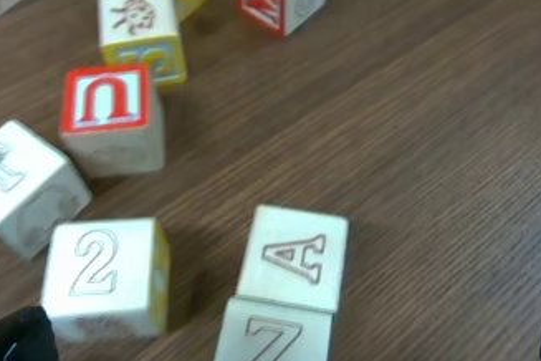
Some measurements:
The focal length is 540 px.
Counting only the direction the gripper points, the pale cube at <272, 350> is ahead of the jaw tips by 3.6 centimetres.
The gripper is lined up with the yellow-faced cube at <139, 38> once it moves 6.6 centimetres to the left and 1.7 centimetres up.
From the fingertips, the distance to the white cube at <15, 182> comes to 12.3 centimetres.
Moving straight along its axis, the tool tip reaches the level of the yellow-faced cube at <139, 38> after 13.6 centimetres.
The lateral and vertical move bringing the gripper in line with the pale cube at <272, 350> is 1.0 centimetres to the left and 4.2 centimetres down.
